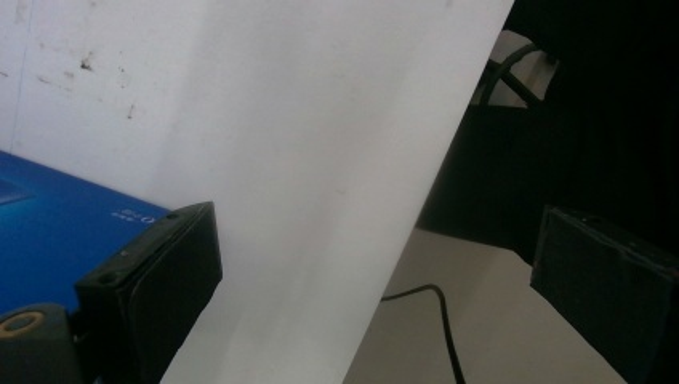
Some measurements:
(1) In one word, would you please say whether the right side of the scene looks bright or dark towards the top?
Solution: Dark
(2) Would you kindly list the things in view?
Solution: A white surface, a flat blue item, two black gripper fingers, a thin dark cable and a dark shape at the right.
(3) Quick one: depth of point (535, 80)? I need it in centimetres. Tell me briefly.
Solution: About 76.7 cm from the camera.
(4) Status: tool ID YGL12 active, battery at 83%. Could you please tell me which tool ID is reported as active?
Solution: Tool ID YGL12
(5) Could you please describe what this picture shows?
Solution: Two dark gripper fingers are seen over a pale, flat surface, with a blue item at the left and a dark area at the right.
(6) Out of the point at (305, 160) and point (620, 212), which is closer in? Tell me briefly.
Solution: Pretty sure it's the point at (305, 160).
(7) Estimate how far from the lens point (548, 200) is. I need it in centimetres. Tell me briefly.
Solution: 35.7 cm or so.
